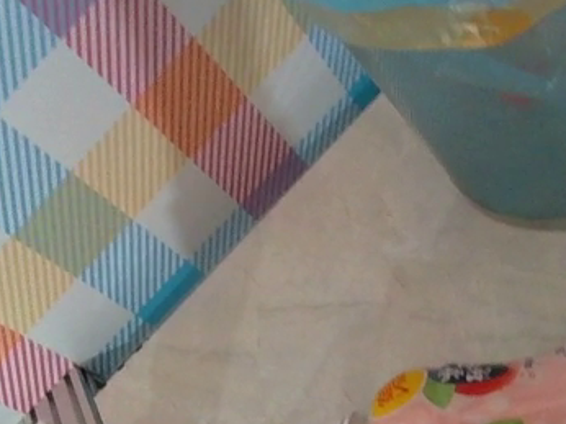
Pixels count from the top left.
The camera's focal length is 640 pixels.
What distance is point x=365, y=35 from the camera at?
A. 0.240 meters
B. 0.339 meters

B.

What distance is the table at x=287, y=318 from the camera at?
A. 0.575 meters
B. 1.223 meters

A.

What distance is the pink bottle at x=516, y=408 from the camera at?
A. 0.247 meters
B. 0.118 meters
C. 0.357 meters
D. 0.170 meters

C.

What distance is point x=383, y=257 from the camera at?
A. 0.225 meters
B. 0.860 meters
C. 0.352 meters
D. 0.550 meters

D.

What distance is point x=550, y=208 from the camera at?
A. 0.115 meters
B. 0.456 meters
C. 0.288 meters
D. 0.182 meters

B.

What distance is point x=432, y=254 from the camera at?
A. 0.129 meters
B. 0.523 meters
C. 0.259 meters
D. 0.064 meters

B.

